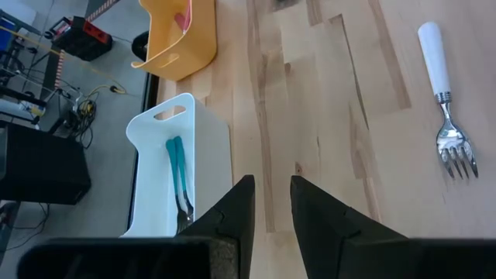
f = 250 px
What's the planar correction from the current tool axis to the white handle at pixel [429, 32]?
The sideways and vertical offset from the gripper's axis to the white handle at pixel [429, 32] is 176 mm to the right and 74 mm up.
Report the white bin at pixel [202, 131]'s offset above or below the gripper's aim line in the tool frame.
The gripper's vertical error to the white bin at pixel [202, 131], expressed in its own frame, is 38 mm down.
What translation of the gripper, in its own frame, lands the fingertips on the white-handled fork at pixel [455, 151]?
Shift 173 mm to the right, 29 mm down and 110 mm forward.
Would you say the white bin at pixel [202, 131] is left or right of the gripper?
Left, judging by the image.
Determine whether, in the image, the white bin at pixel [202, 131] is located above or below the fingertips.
In the image, the white bin at pixel [202, 131] is above the fingertips.
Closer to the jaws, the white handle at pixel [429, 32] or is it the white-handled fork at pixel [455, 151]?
closer: the white-handled fork
